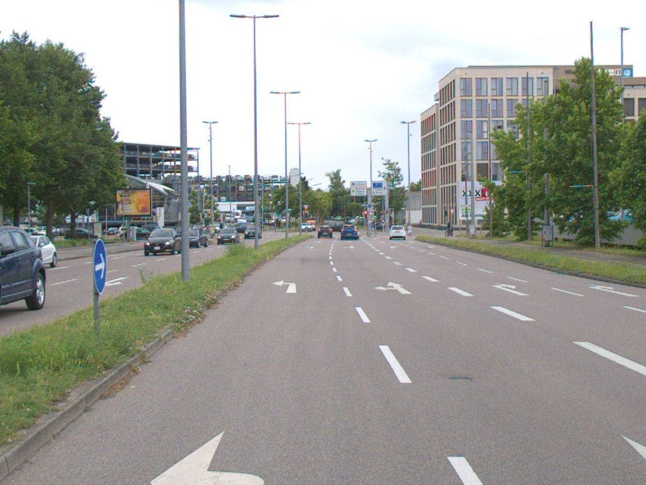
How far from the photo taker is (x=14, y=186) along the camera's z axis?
7449 centimetres

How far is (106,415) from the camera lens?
24.7 ft

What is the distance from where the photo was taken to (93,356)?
896cm

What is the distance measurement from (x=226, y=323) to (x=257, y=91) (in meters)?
36.2

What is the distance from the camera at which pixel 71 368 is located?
8.67 m

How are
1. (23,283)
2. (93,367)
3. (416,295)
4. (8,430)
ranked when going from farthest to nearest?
(416,295), (23,283), (93,367), (8,430)

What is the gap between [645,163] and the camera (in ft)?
130

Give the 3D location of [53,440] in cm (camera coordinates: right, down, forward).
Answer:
(-187, 130, 651)

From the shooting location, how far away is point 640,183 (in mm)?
39886

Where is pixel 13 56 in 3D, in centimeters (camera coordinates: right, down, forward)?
(-2333, -1339, 7042)

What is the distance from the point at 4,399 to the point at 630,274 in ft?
78.6

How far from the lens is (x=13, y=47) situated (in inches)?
2826

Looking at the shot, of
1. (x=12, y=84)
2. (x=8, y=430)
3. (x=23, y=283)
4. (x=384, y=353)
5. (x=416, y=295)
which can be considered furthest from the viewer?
(x=12, y=84)

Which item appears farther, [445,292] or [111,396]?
[445,292]

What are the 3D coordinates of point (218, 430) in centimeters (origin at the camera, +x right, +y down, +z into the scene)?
(-79, 134, 704)

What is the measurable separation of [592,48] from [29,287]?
37893 mm

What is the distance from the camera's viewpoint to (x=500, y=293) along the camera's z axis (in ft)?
73.6

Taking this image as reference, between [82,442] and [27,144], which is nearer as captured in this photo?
[82,442]

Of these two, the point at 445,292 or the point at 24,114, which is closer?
the point at 445,292

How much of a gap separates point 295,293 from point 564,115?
115 feet

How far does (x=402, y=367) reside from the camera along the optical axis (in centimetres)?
1032

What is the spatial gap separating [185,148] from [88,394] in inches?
584

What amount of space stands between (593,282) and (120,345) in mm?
20144
